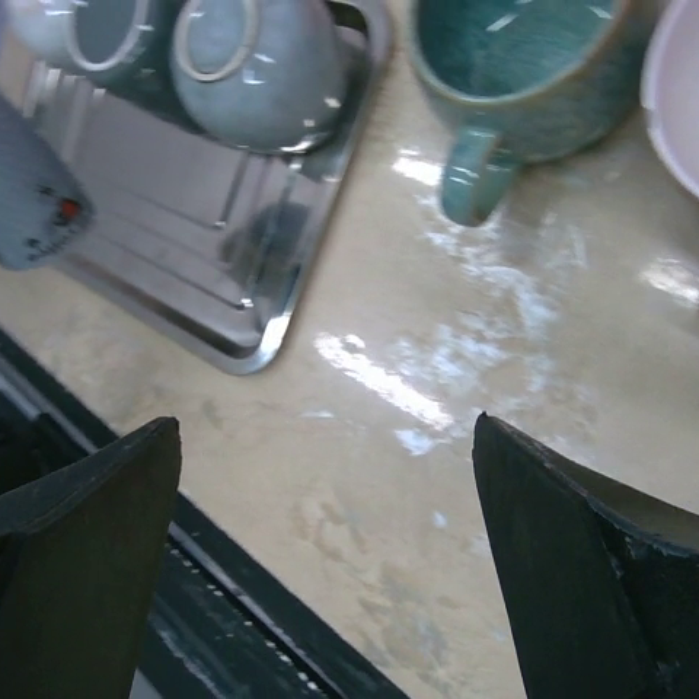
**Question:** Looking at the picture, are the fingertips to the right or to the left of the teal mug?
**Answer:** left

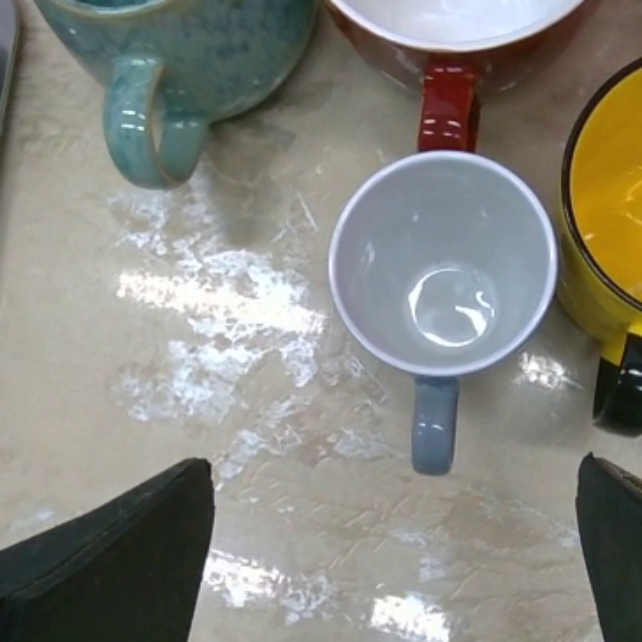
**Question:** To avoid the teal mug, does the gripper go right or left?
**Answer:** right

